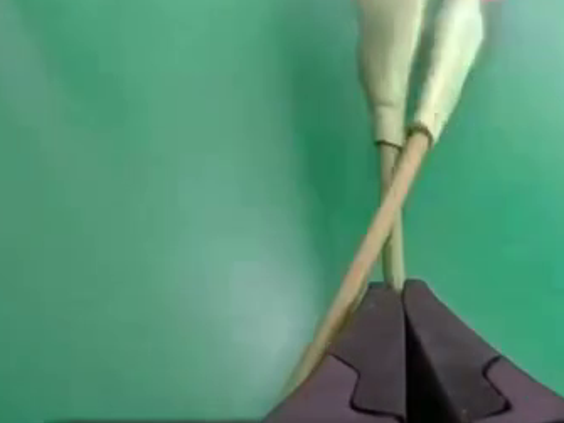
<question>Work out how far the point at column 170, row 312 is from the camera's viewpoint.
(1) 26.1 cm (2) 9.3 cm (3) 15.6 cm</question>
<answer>(3) 15.6 cm</answer>
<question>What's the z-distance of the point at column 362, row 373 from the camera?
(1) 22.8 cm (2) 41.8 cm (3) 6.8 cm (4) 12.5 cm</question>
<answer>(3) 6.8 cm</answer>
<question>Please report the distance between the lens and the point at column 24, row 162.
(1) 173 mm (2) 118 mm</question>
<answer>(1) 173 mm</answer>
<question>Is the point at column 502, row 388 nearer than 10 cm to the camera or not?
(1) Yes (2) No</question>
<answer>(1) Yes</answer>
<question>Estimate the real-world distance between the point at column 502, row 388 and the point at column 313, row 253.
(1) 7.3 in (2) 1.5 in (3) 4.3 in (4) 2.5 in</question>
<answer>(3) 4.3 in</answer>
